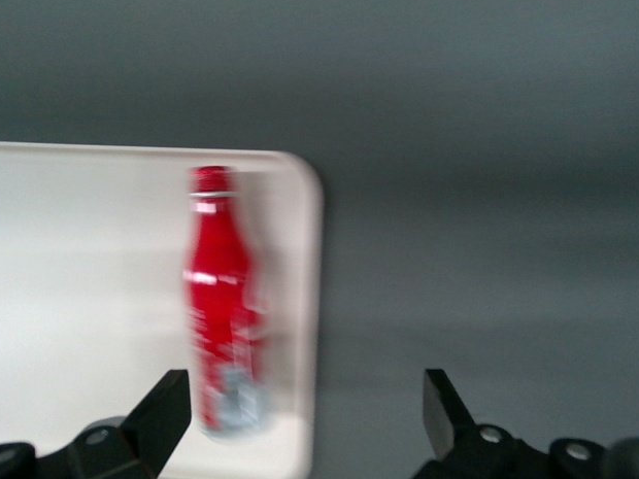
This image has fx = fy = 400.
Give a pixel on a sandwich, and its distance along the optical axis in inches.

Not in view.

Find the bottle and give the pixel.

<222, 302>

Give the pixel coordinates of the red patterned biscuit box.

No red patterned biscuit box in view.

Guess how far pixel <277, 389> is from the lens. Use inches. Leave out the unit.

12.5

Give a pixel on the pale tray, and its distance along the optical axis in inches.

<76, 302>, 12.9 in

